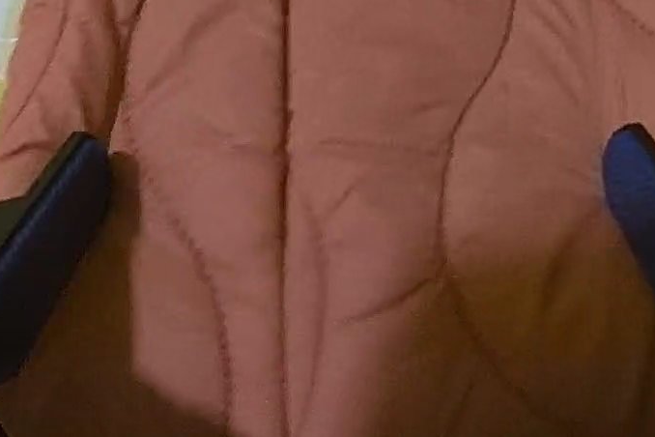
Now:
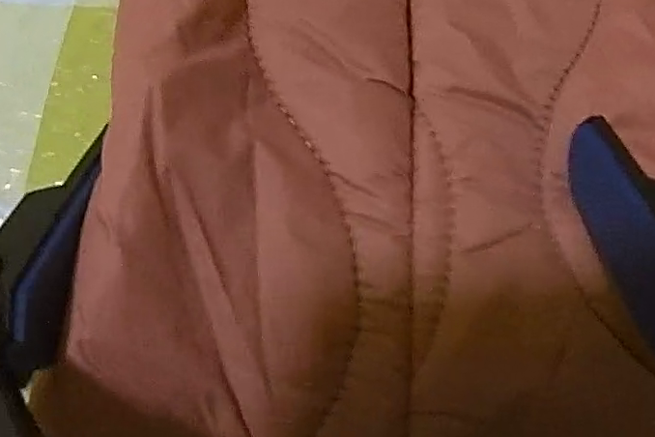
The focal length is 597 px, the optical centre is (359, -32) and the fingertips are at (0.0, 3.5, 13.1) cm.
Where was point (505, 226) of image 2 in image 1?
[387, 289]
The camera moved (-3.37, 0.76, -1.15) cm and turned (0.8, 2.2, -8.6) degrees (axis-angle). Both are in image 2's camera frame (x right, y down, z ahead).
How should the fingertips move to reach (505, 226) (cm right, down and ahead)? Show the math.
In image 1: (387, 289)
Lens distortion: too large to triangulate
Depth ≈ 10.0 cm
Right of the camera ≈ 2.7 cm
Down from the camera ≈ 4.7 cm
From the fingertips = (right, down, depth) − fingertips = (2.7, 4.7, 10.0) − (0.0, 3.5, 13.1) = (2.7, 1.2, -3.1) cm
Between the fingers? maybe
